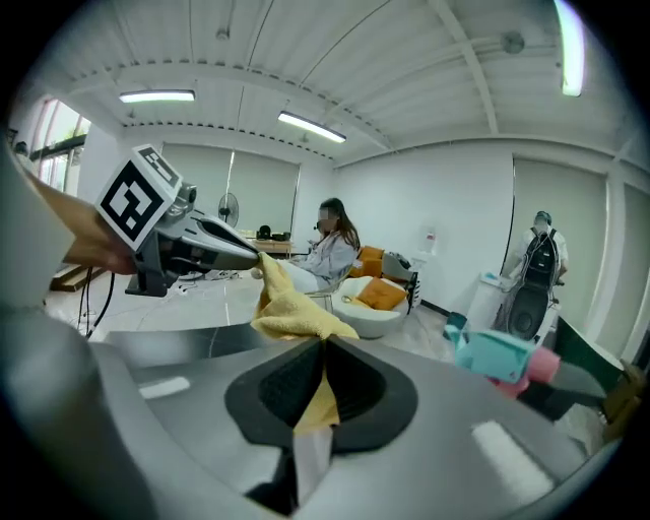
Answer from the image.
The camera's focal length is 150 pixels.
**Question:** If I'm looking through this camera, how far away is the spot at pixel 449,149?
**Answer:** 1.84 metres

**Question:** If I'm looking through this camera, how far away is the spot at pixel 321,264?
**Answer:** 1.18 metres

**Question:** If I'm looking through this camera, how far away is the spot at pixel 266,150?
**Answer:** 3.31 metres

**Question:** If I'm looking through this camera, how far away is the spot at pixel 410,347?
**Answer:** 1.37 metres

